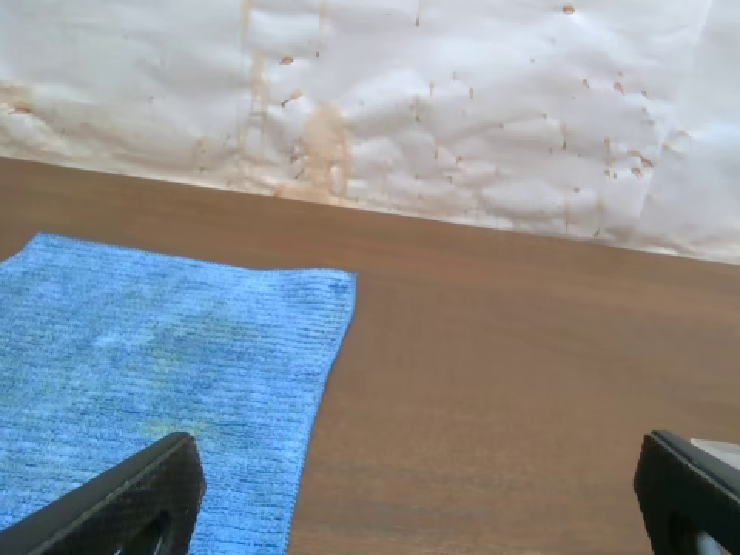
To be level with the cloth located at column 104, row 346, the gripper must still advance 0.20 m.
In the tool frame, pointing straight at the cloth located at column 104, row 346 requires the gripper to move down.
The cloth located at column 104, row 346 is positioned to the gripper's left.
